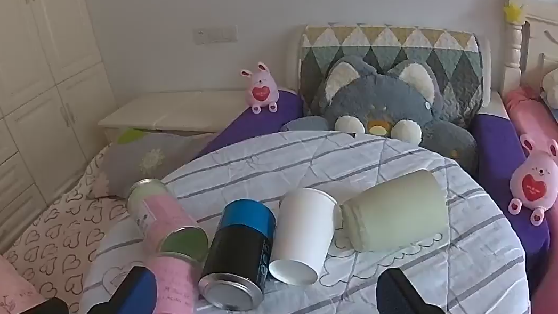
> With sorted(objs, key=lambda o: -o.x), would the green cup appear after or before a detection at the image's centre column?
before
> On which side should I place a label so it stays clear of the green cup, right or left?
left
